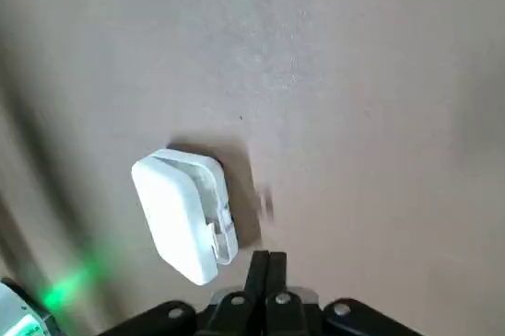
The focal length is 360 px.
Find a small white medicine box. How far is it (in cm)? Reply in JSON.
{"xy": [184, 215], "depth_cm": 27.3}
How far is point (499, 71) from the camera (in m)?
0.178
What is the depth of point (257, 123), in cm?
26.2
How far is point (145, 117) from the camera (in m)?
0.315
